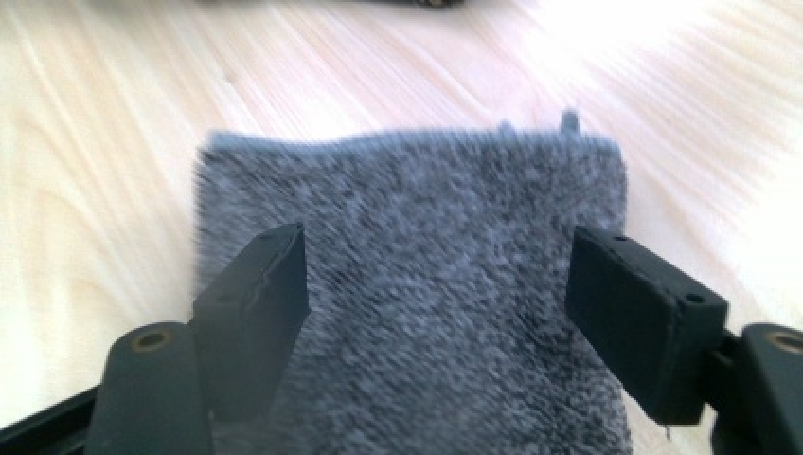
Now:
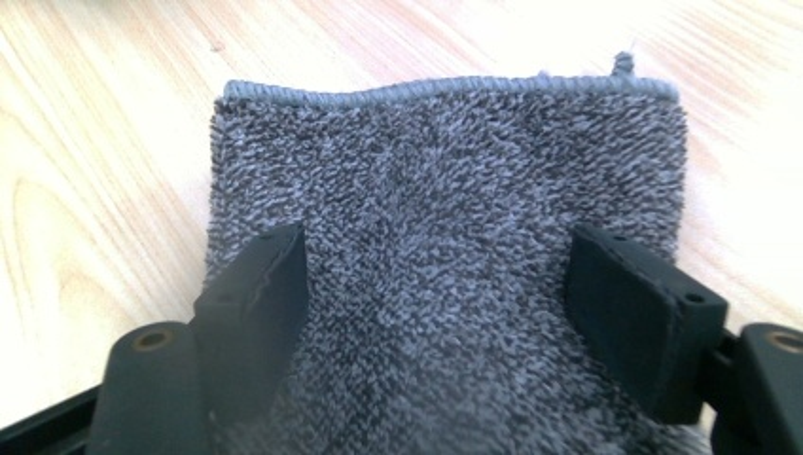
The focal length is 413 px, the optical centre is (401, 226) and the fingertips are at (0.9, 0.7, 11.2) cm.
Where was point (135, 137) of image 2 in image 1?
[149, 158]
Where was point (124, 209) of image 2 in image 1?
[133, 225]
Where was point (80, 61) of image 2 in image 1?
[105, 84]
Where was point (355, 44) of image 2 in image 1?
[358, 82]
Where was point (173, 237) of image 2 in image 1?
[176, 256]
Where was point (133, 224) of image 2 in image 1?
[140, 240]
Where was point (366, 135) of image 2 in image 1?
[340, 183]
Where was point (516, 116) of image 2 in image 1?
[475, 168]
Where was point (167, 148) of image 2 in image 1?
[177, 171]
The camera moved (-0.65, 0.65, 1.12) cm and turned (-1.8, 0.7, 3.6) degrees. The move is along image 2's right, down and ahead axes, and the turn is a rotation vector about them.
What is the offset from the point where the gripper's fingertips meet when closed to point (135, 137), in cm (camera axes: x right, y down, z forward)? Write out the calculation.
Match in image 1: (149, 158)
Lens distortion: small
Without the rotation = (149, 158) rotated by (1.8, -0.7, -3.6) degrees = (136, 160)
Parallax in y = 160 - 137 = 23 px
Pixels from centre = 160 - 226 = -66 px
Depth = (focal length × move down - pixels from centre × move ahead) / parallax = (413 × 0.65 - (-66) × 1.12) / 23 = (268.45 - (-73.92)) / 23 = 342.37 / 23 = 14.9 cm
Right of the camera = (x - centre x) × depth / focal length = (135 - 401) × 14.9 / 413 = -9.6 cm
Down from the camera = (y - centre y) × depth / focal length = (137 - 226) × 14.9 / 413 = -3.2 cm
From the fingertips = (right, down, depth) - fingertips = (-9.6, -3.2, 14.9) - (0.9, 0.7, 11.2) = (-10.5, -3.9, 3.7) cm
Would closing now pinch that exact spot? no
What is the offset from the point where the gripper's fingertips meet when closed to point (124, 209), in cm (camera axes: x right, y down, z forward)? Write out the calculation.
Match in image 1: (133, 225)
Lens distortion: small
Without the rotation = (133, 225) rotated by (1.8, -0.7, -3.6) degrees = (126, 229)
Parallax in y = 229 - 209 = 20 px
Pixels from centre = 229 - 226 = 3 px
Depth = (focal length × move down - pixels from centre × move ahead) / parallax = (413 × 0.65 - 3 × 1.12) / 20 = (268.45 - 3.36) / 20 = 265.09 / 20 = 13.3 cm
Right of the camera = (x - centre x) × depth / focal length = (124 - 401) × 13.3 / 413 = -8.9 cm
Down from the camera = (y - centre y) × depth / focal length = (209 - 226) × 13.3 / 413 = -0.5 cm
From the fingertips = (right, down, depth) - fingertips = (-8.9, -0.5, 13.3) - (0.9, 0.7, 11.2) = (-9.8, -1.2, 2.1) cm
Would closing now pinch that exact spot? no
